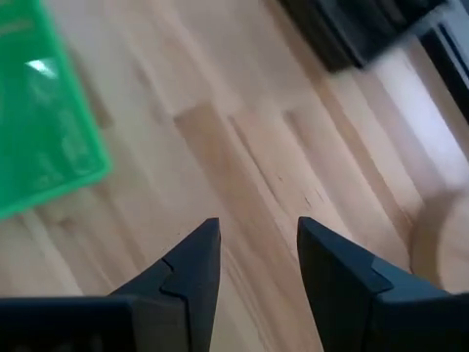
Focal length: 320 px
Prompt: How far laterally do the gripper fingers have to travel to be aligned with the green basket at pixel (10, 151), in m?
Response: Just about 0.185 m left.

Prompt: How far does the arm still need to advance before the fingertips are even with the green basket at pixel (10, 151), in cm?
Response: Looks like 14.3 cm.

